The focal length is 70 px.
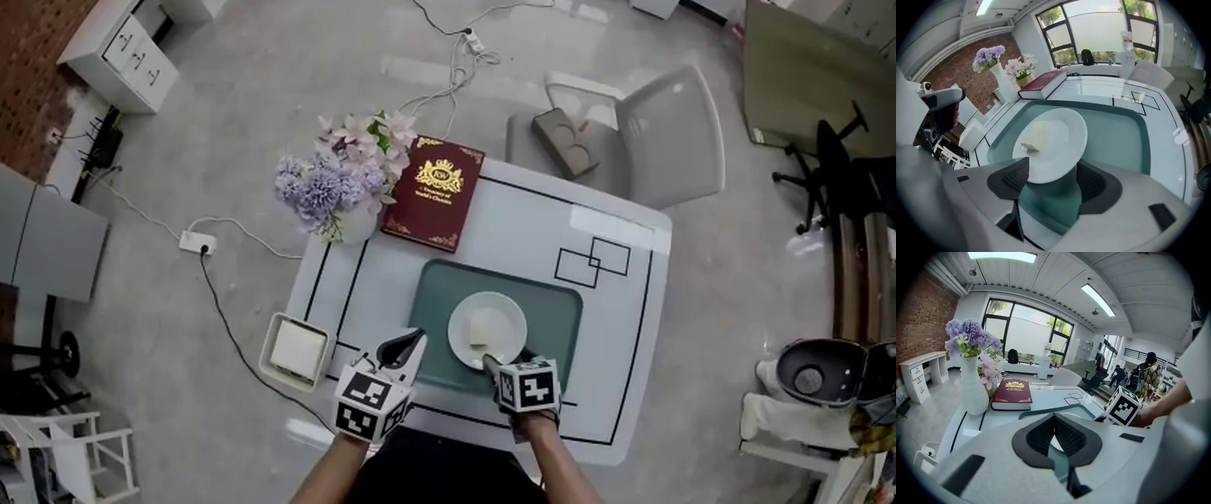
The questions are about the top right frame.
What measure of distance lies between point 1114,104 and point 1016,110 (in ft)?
1.16

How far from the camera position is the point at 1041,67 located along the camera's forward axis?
2.54m

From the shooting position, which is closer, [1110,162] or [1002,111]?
[1110,162]

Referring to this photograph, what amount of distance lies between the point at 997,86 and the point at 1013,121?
9.650ft

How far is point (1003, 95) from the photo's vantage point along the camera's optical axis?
325 millimetres

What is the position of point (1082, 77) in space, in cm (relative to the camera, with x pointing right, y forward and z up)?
(15.0, 32.1, 23.3)

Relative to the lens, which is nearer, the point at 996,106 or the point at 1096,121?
the point at 1096,121

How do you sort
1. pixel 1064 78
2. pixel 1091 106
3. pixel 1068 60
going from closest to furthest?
pixel 1091 106
pixel 1064 78
pixel 1068 60

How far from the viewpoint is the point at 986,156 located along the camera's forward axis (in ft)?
0.62

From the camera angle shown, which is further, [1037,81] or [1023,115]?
[1037,81]

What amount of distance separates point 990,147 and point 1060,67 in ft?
10.09

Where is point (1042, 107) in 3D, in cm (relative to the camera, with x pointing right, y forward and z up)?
(-3.2, 24.0, 5.3)

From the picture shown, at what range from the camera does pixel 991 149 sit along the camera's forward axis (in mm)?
179

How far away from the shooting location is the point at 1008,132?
21.7cm

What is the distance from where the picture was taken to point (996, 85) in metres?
2.08

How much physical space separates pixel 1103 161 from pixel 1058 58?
3.28m

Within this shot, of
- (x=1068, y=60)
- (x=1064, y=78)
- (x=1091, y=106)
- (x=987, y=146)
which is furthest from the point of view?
(x=1068, y=60)

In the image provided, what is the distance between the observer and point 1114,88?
20.4 centimetres

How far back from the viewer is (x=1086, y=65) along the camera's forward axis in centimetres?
177.9

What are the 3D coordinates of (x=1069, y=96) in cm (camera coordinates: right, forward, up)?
(5.9, 24.2, 9.4)

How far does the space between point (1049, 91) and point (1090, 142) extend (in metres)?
0.24

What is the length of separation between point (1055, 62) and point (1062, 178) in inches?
133.33

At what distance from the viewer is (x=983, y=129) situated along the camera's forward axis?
0.30m
